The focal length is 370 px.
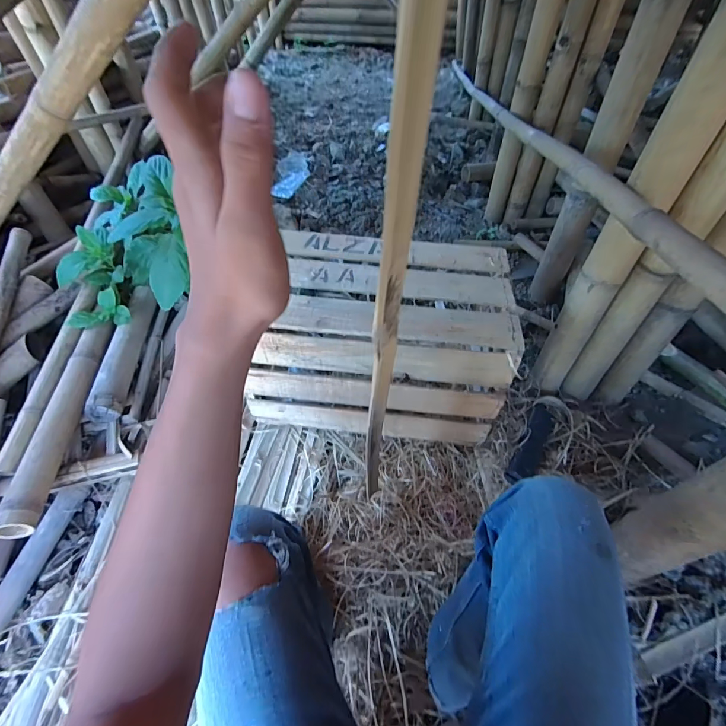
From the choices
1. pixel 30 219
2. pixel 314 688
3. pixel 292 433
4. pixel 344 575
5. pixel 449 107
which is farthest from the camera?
pixel 449 107

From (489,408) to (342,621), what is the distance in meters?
0.507

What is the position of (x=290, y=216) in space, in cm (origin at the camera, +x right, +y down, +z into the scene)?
(-30.5, -61.9, 155.8)

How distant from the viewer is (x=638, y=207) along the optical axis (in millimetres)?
581

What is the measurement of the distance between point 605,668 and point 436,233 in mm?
1476

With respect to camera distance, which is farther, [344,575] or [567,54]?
[567,54]

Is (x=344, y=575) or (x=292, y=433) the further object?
(x=292, y=433)

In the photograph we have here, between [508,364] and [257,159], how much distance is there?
614mm

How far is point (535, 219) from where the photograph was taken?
4.958 feet

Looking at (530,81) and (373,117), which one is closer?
(530,81)

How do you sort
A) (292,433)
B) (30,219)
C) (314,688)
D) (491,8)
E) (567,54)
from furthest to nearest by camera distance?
(491,8) > (30,219) > (567,54) > (292,433) > (314,688)

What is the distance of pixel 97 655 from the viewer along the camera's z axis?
0.699 feet

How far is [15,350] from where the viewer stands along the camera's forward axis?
3.120 ft

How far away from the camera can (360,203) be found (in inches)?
66.42

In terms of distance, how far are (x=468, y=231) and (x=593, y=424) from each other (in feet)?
3.064

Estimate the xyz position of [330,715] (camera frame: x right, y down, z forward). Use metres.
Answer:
(-0.032, 0.352, 0.368)

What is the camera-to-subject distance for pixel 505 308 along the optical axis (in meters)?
0.747

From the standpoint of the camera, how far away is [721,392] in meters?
0.875

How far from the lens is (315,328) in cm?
70.4

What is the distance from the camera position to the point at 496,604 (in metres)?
0.440

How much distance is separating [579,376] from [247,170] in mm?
1039

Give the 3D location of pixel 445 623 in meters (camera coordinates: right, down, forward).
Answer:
(0.134, 0.420, 0.594)

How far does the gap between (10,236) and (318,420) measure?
1069 millimetres
